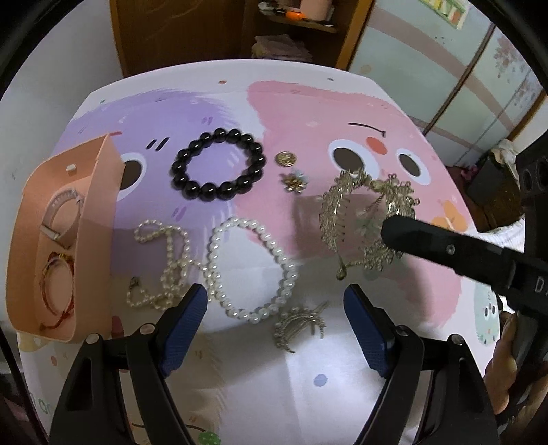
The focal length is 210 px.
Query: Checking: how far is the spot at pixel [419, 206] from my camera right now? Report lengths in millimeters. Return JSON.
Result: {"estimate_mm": 213}
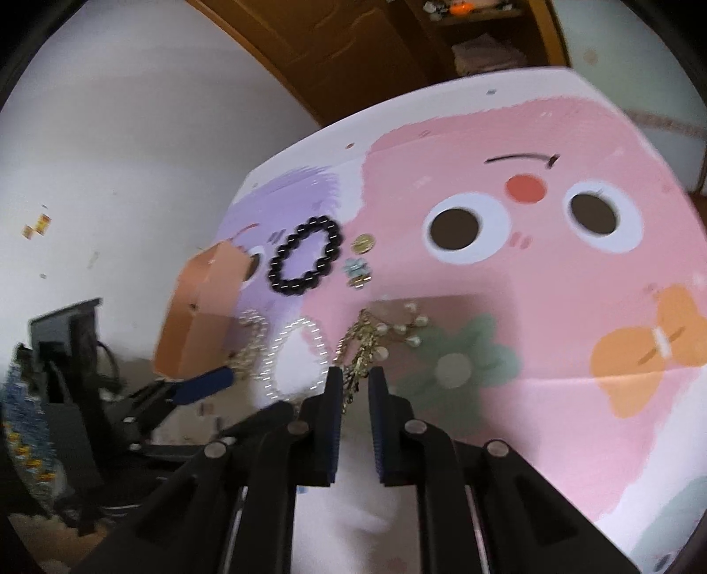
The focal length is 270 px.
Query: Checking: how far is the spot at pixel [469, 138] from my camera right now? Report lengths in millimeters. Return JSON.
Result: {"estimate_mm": 216}
